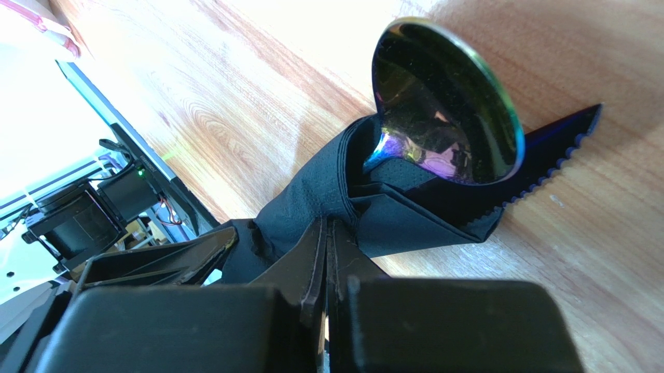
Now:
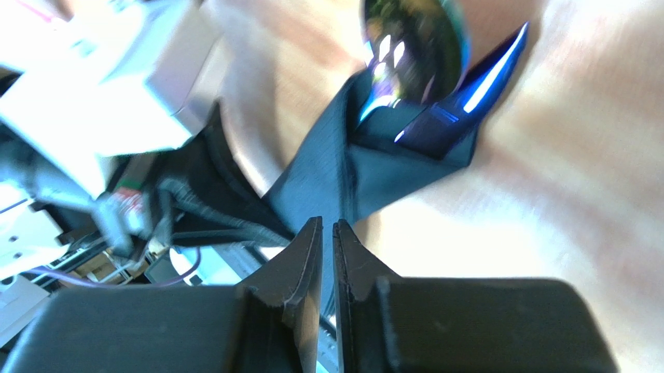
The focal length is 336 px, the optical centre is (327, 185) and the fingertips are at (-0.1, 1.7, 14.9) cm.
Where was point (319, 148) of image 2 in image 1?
[317, 179]
